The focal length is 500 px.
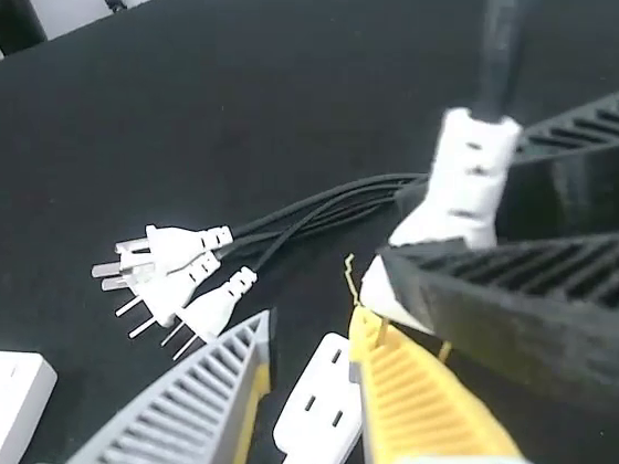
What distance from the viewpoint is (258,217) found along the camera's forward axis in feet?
0.925

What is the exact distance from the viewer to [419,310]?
94 mm

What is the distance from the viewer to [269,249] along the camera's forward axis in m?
0.251

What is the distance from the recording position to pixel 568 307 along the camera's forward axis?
0.071 meters

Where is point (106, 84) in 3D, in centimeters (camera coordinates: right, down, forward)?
(-14.7, -10.7, 36.5)

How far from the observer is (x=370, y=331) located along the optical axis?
0.123 meters

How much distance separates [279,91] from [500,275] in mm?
298

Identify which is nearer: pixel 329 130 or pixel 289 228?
pixel 289 228

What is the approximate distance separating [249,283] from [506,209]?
0.501 ft

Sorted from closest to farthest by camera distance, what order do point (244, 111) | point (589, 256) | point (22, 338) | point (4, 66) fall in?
1. point (589, 256)
2. point (22, 338)
3. point (244, 111)
4. point (4, 66)

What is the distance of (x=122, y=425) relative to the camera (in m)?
0.085

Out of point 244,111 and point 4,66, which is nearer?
point 244,111

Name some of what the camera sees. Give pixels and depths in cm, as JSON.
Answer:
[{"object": "white socket", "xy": [318, 408], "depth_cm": 19.4}]

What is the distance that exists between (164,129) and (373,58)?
16.3 centimetres

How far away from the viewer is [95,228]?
28.0 cm

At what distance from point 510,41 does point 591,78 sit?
13.26 inches

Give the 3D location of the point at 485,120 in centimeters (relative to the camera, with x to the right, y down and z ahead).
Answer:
(2.8, -1.8, 8.2)

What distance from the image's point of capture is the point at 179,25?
41.1 cm
